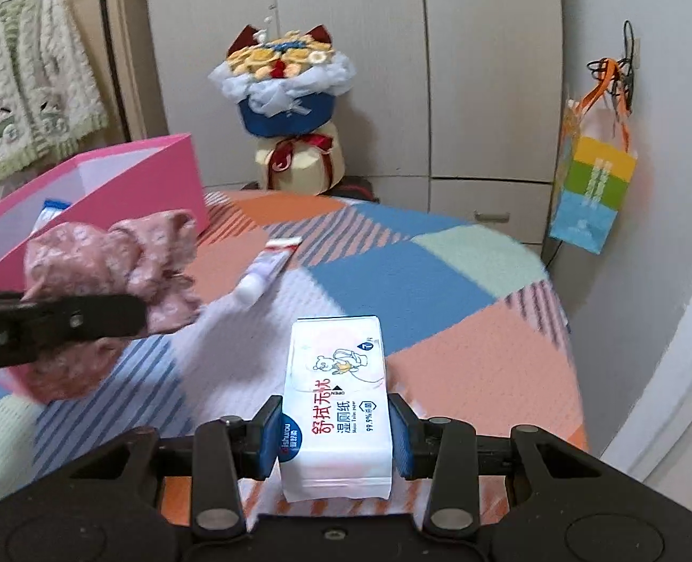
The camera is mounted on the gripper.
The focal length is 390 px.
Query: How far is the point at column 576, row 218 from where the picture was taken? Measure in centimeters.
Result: About 58 cm.
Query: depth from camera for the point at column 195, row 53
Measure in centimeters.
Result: Approximately 86 cm.
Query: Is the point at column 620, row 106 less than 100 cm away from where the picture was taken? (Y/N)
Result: Y
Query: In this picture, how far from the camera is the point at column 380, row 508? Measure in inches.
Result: 7 in, roughly.
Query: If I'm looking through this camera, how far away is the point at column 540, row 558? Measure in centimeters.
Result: About 4 cm from the camera.
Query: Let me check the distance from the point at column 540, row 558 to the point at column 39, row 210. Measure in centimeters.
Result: approx 54 cm
